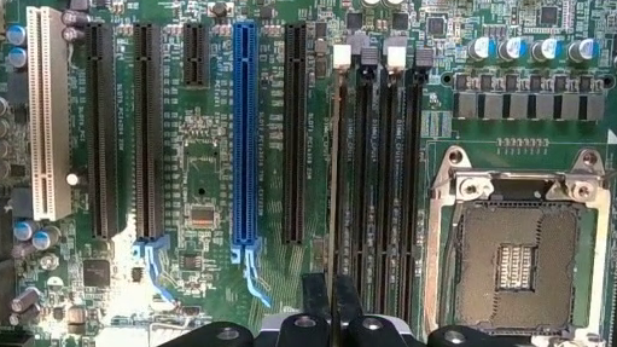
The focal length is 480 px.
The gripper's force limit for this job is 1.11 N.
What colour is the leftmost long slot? It is off-white.
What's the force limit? 1.11 N
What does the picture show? A gripper is held over a green computer motherboard with expansion slots, memory slots and a CPU socket.
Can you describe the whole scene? A green circuit board fills the view, with long expansion slots on the left, memory slots near the middle and a square metal-framed processor socket on the right. Dark gripper parts reach in from the bottom edge. Small capacitors and chips are spread around the board.
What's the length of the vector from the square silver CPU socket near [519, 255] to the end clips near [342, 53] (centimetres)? approximately 11.5 centimetres
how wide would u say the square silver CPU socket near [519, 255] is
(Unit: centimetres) approximately 7.5 centimetres
